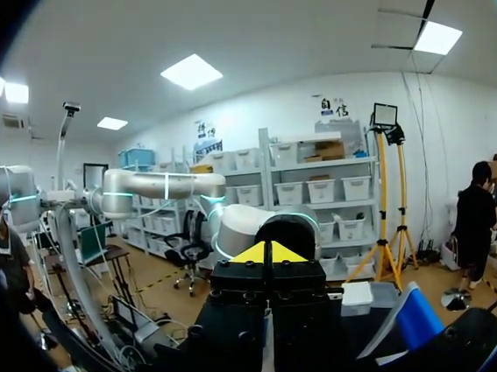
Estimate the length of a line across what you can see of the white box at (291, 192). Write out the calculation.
Actual size ≈ 25.1 cm
Opposite edges: (277, 194), (301, 192)
Size in pixels = √((301 - 277)² + (194 - 192)²) = 24 px
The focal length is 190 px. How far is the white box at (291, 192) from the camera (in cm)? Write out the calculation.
Distance from the camera = focal length · actual size / size in pixels = 190 · 25.1 / 24 = 198.7 cm
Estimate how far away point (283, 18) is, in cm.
120.9
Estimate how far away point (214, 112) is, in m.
2.814
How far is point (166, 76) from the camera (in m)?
1.799
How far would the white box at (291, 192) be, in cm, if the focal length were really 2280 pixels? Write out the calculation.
Distance from the camera = focal length · actual size / size in pixels = 2280 · 25.1 / 24 = 2384.5 cm
